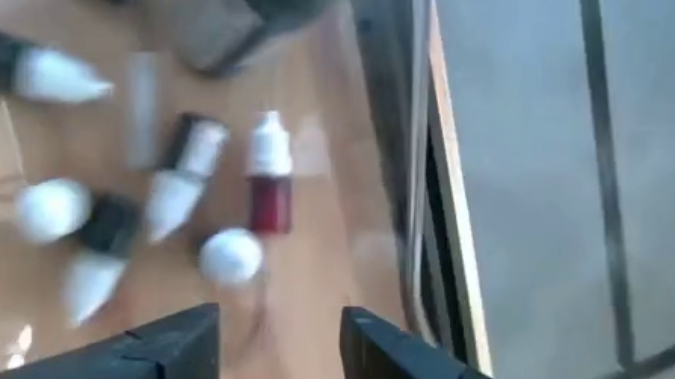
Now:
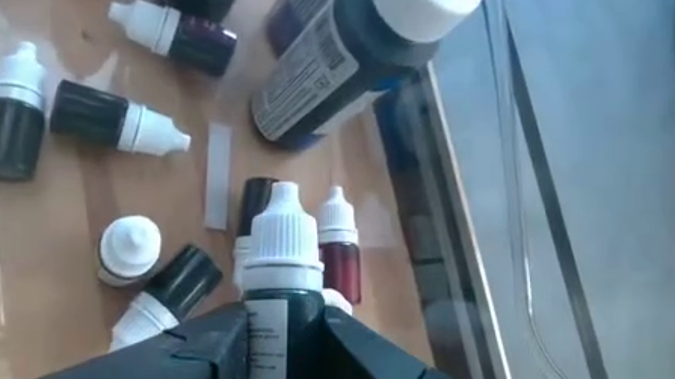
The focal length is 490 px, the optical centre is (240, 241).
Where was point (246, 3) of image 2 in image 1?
out of view
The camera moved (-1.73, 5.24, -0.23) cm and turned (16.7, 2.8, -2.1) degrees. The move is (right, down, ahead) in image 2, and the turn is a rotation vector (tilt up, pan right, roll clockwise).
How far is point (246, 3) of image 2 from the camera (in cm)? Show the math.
In image 1: out of view, so can't triangulate
Estimated depth ~ 21.4 cm
